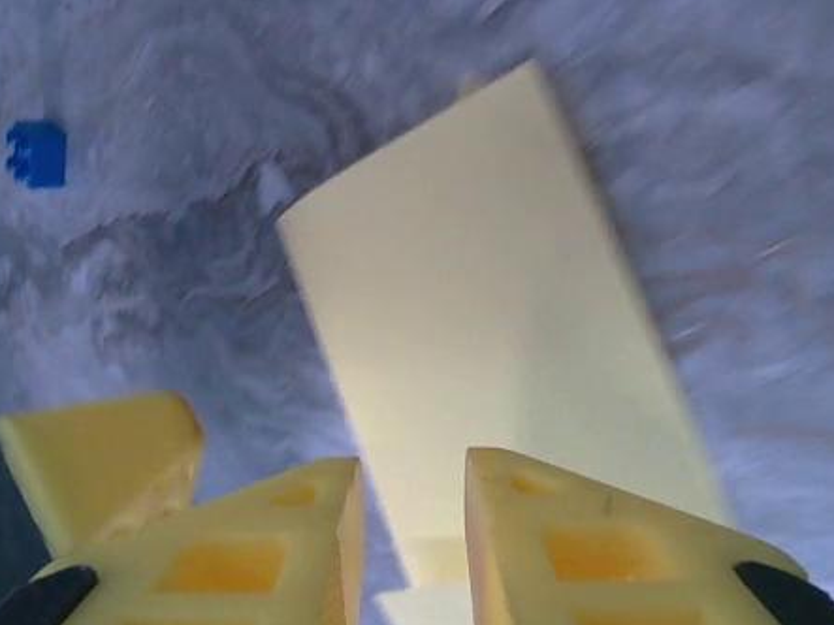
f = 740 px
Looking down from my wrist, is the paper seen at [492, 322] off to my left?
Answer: Nope
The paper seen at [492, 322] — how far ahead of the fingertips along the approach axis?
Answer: Roughly 3.4 inches
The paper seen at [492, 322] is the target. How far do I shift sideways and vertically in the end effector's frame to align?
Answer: 0.8 inches right, 1.3 inches down
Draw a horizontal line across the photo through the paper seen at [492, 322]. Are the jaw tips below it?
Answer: Yep
